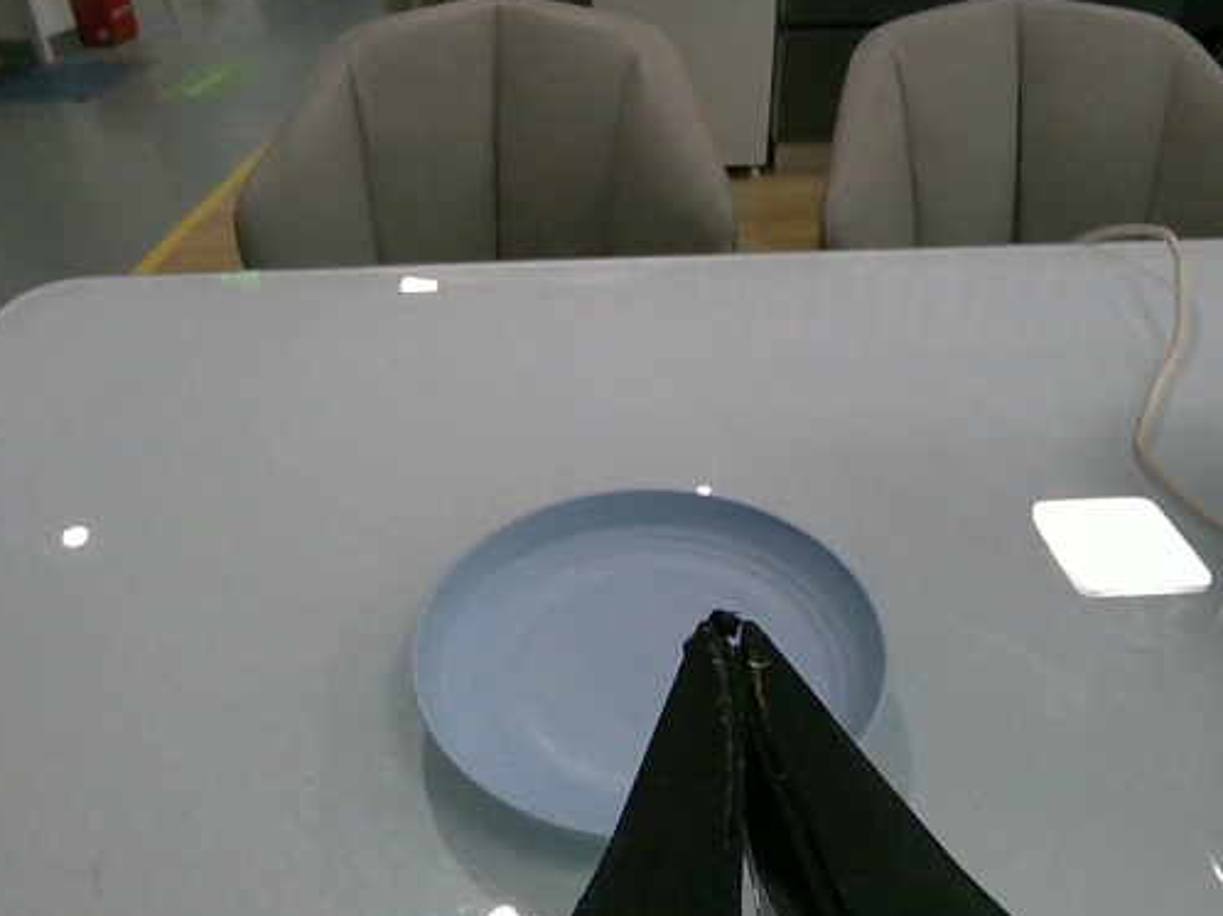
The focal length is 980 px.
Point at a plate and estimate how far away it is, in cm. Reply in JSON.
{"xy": [566, 634], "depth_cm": 45.0}
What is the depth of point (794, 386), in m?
0.647
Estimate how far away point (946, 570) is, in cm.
48.5
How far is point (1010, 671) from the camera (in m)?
0.428
